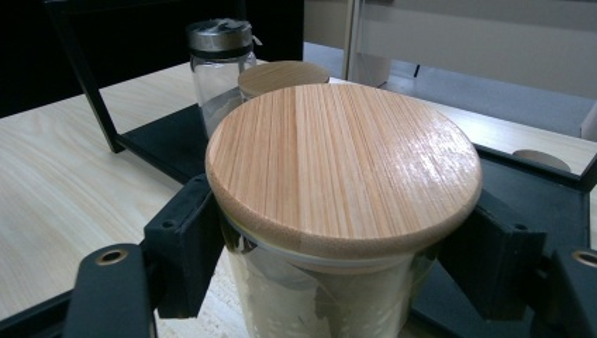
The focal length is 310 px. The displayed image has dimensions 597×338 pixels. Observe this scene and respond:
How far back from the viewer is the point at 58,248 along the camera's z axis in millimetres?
216

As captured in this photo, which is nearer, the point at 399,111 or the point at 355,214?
the point at 355,214

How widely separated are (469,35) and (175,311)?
1.630m

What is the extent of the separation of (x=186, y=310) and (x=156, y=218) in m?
0.022

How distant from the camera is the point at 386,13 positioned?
152.8 cm

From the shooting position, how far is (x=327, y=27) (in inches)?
68.79

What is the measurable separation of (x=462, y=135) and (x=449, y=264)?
0.035 metres

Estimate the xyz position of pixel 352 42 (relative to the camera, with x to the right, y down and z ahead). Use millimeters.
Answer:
(301, -702, 1693)

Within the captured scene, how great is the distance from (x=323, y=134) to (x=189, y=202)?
0.038 meters

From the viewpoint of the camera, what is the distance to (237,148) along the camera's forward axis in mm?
76

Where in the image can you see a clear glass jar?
[331,296]

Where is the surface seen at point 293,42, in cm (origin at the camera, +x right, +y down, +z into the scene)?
(-2.0, -53.5, 129.0)

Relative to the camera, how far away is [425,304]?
0.179 metres

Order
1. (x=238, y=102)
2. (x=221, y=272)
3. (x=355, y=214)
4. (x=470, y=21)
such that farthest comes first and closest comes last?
(x=470, y=21), (x=238, y=102), (x=221, y=272), (x=355, y=214)

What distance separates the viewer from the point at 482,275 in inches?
2.84

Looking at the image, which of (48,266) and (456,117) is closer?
(48,266)

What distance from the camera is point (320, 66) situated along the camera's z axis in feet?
0.814

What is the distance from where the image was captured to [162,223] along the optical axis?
0.221 ft
